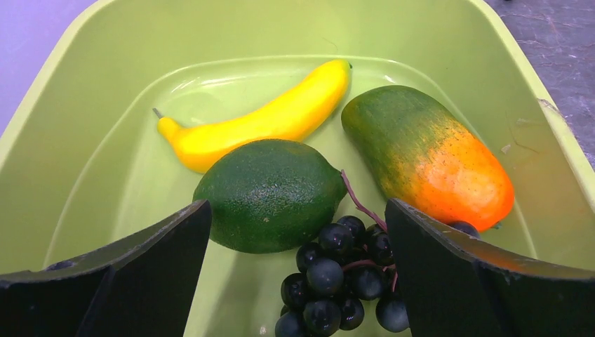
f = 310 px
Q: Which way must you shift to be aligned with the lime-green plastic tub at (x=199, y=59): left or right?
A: Left
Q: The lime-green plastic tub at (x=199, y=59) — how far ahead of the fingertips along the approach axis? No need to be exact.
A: 15 centimeters
